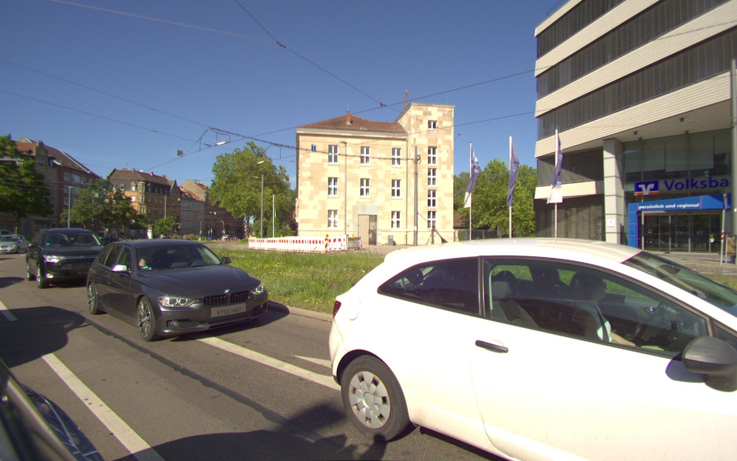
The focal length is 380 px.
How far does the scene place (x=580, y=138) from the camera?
29.9 m

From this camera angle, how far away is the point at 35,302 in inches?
339

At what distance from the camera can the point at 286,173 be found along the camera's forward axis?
69.9m

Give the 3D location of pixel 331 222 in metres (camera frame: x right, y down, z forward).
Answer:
(-3.42, -0.71, 42.25)

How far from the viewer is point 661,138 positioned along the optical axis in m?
28.1

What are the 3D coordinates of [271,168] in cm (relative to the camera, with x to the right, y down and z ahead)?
(-1630, -1052, 6832)

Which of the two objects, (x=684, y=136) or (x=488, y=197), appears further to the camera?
(x=488, y=197)

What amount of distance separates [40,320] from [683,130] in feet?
114

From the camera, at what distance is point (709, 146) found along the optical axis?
26251mm

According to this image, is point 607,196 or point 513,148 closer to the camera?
point 513,148

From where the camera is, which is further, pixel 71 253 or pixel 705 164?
pixel 705 164

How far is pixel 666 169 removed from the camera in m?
30.6

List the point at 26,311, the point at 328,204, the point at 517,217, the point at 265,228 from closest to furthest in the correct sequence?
the point at 26,311
the point at 328,204
the point at 265,228
the point at 517,217

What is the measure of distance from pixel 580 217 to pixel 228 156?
185ft

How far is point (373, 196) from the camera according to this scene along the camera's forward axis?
42.9m

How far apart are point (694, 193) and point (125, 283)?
38.0 m

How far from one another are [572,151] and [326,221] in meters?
24.4

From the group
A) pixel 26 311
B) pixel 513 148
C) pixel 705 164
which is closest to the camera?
pixel 26 311

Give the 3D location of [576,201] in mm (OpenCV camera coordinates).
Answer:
(18881, -2395, 33785)

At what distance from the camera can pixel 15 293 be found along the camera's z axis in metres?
10.0

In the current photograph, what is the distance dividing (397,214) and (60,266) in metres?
38.5

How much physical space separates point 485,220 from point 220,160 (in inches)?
1861

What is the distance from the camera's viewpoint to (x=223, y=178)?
6415cm
